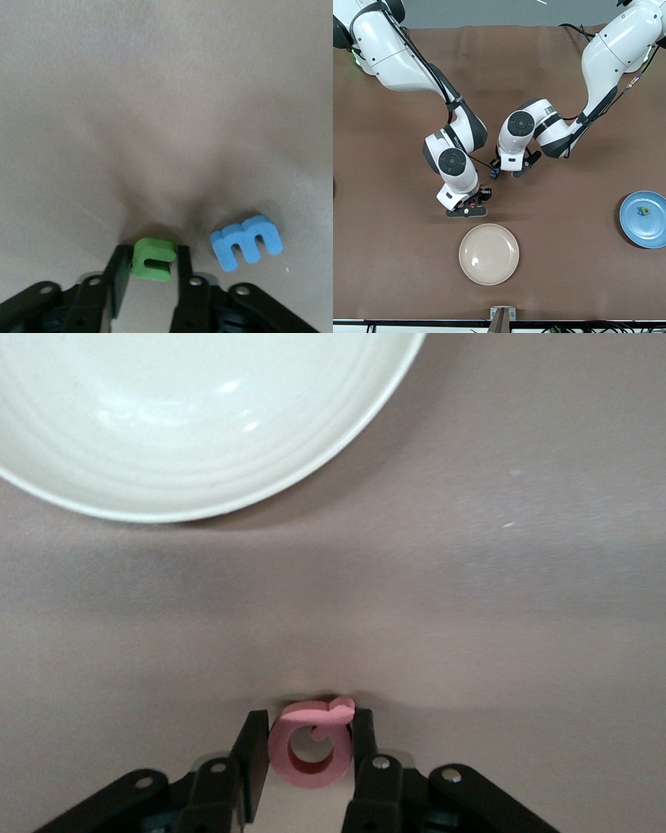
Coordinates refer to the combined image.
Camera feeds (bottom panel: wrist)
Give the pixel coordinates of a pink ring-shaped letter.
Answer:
(310, 753)

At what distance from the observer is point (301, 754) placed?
0.552 feet

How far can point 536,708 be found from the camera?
16.5 cm

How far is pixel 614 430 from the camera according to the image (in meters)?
0.154

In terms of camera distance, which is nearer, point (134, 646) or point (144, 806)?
point (144, 806)

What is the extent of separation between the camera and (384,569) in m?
0.164

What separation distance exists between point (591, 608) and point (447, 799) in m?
0.105

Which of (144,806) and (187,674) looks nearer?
(144,806)

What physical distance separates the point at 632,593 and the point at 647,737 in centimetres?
6.0

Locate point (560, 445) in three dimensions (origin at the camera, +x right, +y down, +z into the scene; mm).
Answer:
(88, -54, 156)

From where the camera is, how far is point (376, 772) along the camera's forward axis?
11.2 cm

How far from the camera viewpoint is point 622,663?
0.161 meters

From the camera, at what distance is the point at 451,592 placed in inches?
6.41

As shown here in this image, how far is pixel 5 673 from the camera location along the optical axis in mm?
177

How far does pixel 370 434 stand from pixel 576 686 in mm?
132

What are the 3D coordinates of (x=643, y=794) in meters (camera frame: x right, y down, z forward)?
(0.127, 0.086, 0.165)

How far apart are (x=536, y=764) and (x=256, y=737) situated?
0.384ft
